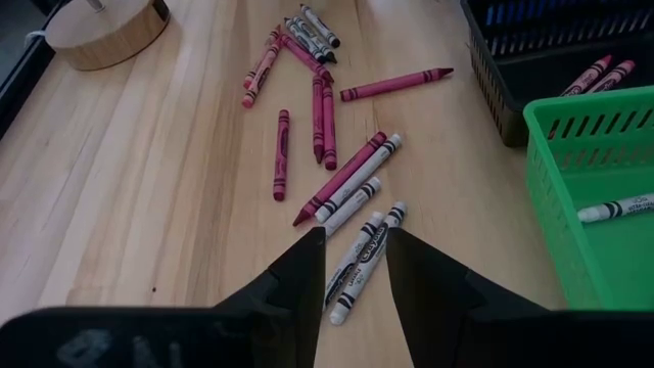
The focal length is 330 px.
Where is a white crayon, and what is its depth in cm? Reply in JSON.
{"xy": [375, 249], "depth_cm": 19.6}
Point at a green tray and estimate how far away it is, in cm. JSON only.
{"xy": [591, 131], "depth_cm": 17.7}
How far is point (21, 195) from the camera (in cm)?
29.1
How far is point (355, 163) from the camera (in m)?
0.23
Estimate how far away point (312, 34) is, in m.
0.32
